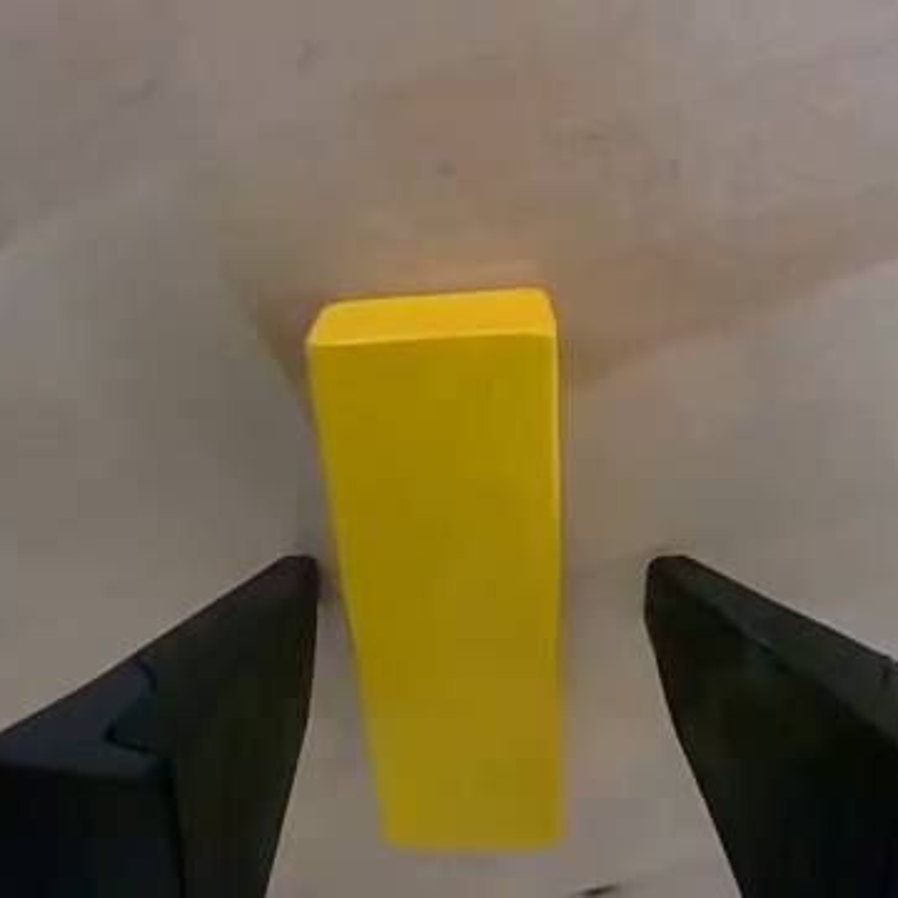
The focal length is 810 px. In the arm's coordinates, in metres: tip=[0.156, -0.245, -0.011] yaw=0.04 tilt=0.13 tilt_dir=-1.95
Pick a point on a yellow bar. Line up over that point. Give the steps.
Yellow bar: pixel (437, 562)
Where the gripper would land: (496, 597)
Gap right in the image ≈ -0.007 m
Gap up in the image ≈ 0.014 m
Image right, in the arm's axes = (cos(yaw), sin(yaw)) = (cos(0.04), sin(0.04)) = (0.999, 0.040)
Image up, in the arm's axes = (-sin(yaw), cos(yaw)) = (-0.040, 0.999)
Move = gap right × image right + gap up × image up = -0.007 × (0.999, 0.040) + 0.014 × (-0.040, 0.999) = (-0.008, 0.014) m
Goal = tip + move = (0.156, -0.245) + (-0.008, 0.014) = (0.148, -0.231) m
Length of the move = √((-0.008)² + 0.014²) = 0.016 m
Lined up already (within 0.02 m)? 0.016 < 0.02, so yes
